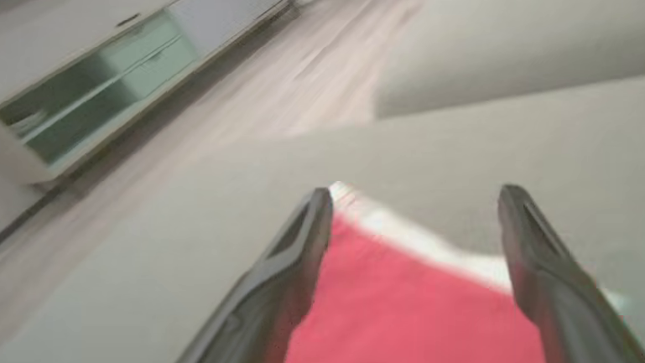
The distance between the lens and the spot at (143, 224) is 51.5cm.
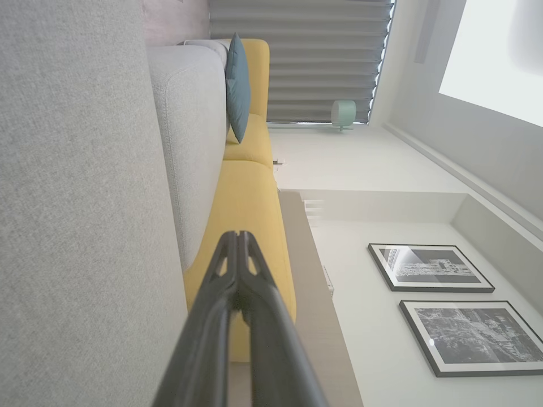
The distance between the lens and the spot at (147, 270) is 31.5cm.
